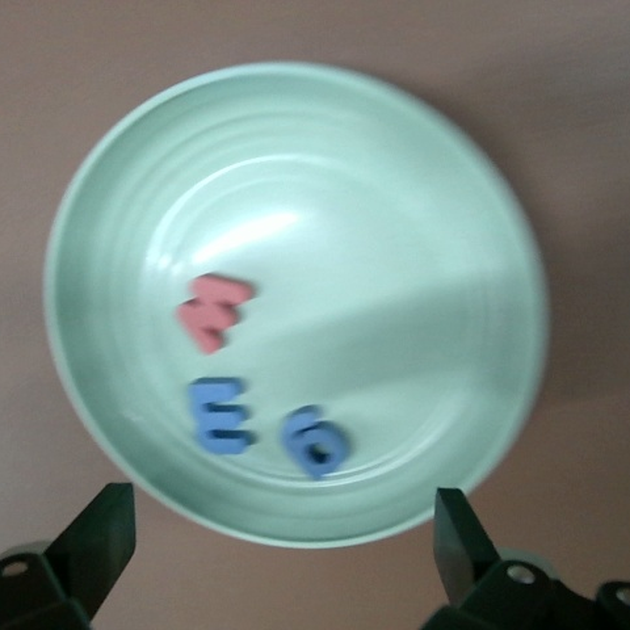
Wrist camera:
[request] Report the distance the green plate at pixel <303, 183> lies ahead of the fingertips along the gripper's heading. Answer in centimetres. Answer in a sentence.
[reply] The green plate at pixel <303, 183> lies ahead of the gripper tips, along the gripper axis, by 5.0 cm.
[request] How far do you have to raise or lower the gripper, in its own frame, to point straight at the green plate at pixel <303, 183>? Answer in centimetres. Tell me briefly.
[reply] It's 11.3 cm up.
